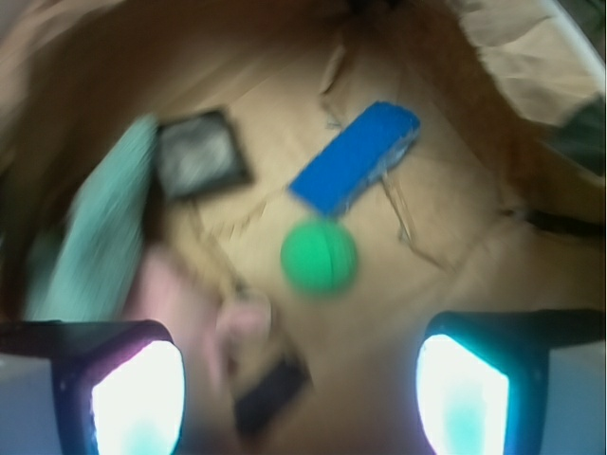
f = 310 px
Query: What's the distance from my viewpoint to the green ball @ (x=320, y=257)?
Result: Approximately 15.9 cm.
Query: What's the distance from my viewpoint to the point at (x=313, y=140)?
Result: Approximately 17.7 cm.
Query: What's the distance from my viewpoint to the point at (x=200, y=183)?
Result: Approximately 17.2 cm.
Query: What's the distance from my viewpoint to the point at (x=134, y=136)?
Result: Approximately 16.6 cm.
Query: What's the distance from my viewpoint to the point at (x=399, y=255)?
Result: Approximately 16.7 cm.
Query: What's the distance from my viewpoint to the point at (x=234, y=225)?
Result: Approximately 17.8 cm.
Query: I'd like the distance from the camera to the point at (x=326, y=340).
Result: Approximately 16.6 cm.
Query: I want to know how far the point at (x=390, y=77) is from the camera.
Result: Approximately 17.4 cm.
